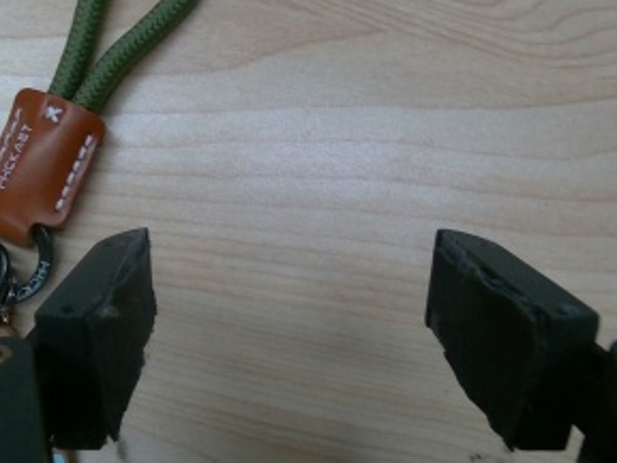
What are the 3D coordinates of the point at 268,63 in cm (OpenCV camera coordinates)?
(-1.2, -4.9, 13.6)

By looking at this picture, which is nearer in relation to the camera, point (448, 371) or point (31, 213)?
point (31, 213)

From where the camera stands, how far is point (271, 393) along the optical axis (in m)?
0.129

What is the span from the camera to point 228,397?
12.8 centimetres

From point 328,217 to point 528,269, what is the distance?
61mm

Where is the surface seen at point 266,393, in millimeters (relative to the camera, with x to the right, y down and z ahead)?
(-12, 45, 129)

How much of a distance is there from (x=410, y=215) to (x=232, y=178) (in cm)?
5.2

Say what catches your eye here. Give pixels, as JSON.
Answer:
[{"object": "keyring", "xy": [41, 161]}]

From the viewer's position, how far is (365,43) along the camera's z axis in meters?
0.141

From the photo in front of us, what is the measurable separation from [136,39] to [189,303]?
74 mm

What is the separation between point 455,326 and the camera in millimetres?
91

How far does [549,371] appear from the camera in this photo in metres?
0.071

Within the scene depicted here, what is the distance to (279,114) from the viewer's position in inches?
5.33

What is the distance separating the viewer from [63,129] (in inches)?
4.50

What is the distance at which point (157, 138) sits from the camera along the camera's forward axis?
0.424 feet

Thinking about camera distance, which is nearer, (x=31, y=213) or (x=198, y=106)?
(x=31, y=213)

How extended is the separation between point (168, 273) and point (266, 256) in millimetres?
28
